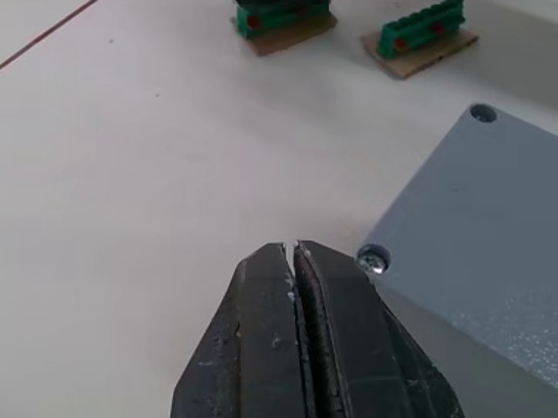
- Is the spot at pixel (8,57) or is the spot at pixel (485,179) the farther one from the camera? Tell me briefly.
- The spot at pixel (8,57), I'd say.
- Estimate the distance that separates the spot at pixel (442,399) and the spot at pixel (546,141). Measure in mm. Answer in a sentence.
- The distance is about 114 mm.
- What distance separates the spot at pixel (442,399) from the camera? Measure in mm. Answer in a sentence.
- The depth is 66 mm.
